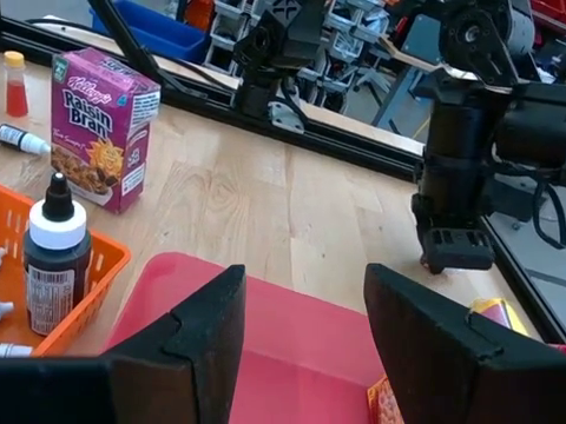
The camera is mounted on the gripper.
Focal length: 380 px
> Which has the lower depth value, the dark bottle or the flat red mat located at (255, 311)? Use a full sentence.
When the dark bottle and the flat red mat are compared by distance to the camera, the closer is the dark bottle.
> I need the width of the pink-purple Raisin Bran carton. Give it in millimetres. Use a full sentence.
The true width of the pink-purple Raisin Bran carton is 83 millimetres.
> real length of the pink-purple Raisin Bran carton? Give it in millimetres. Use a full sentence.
In the real world, the longest dimension of the pink-purple Raisin Bran carton is about 131 millimetres.
